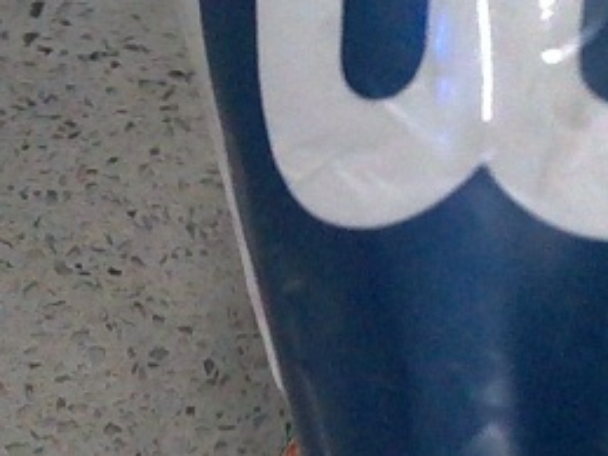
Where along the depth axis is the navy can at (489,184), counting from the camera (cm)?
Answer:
approximately 6.0 cm
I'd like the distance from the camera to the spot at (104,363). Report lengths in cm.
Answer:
approximately 17.1 cm
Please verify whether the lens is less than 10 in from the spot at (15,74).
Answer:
yes
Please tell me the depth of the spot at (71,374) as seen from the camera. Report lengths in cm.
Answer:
approximately 16.7 cm
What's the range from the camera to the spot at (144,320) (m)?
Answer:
approximately 0.176 m
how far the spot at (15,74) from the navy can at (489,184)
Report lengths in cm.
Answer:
approximately 12.8 cm
